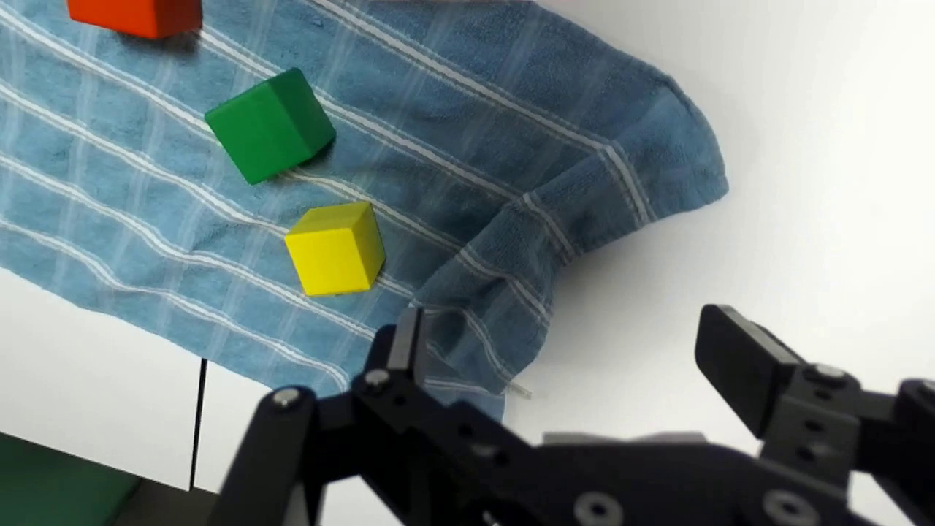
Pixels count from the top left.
Does the yellow cube @ (334,253) fit in 10 cm of space side to side? Write 1 for yes and 0 for no. 1
Work out how far the green cube @ (271,128) is from the camera's viewpoint. Approx. 30.2 cm
